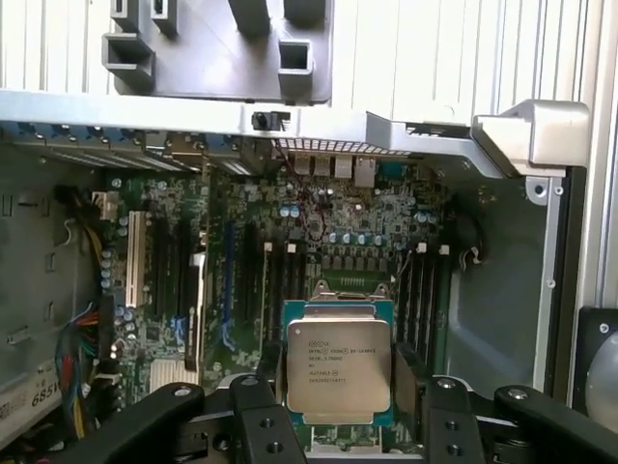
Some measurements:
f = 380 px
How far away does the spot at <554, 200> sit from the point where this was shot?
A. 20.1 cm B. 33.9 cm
A
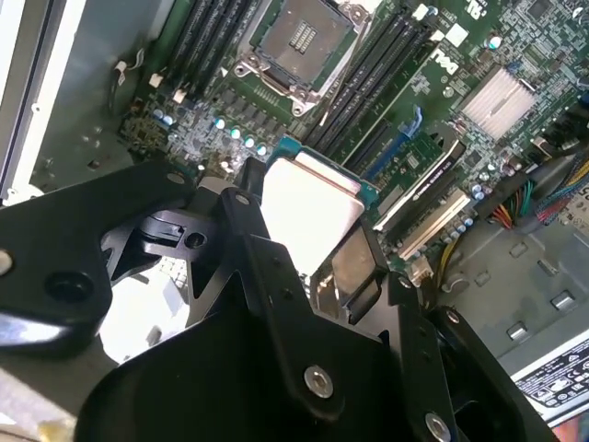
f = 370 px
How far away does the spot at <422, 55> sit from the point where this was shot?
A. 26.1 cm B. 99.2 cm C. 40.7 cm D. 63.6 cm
A
